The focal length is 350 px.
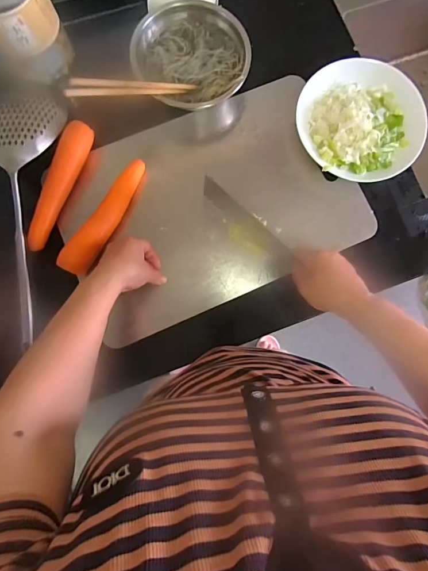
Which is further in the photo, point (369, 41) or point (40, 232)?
point (369, 41)

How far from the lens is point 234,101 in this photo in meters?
0.595

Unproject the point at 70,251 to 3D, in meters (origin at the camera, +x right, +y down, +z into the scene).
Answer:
(-0.193, -0.048, 0.480)

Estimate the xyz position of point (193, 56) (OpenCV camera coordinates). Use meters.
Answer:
(-0.030, -0.347, 0.515)

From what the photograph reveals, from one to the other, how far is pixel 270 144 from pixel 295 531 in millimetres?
504

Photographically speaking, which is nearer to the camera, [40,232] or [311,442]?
[311,442]

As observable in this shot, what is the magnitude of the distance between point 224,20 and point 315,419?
21.07 inches

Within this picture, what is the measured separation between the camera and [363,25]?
692mm

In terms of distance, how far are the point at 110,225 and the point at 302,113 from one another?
0.335m

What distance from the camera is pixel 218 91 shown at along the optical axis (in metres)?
0.515

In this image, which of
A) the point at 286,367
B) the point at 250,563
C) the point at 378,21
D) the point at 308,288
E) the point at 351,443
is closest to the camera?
the point at 250,563

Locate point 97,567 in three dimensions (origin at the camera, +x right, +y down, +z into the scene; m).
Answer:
(-0.054, 0.130, 0.171)

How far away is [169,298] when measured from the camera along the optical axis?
0.530 meters

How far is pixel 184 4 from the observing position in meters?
0.469

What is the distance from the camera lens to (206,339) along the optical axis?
1.004m

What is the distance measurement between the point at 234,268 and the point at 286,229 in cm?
10.1

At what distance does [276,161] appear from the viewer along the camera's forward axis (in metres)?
0.540

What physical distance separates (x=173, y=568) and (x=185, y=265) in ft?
1.303

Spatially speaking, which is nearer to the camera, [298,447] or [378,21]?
[298,447]

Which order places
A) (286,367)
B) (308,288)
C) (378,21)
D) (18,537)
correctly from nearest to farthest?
(18,537) < (286,367) < (308,288) < (378,21)

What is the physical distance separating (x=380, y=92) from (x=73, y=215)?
0.510 metres

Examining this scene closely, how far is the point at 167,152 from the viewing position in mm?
546

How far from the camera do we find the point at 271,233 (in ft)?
1.740
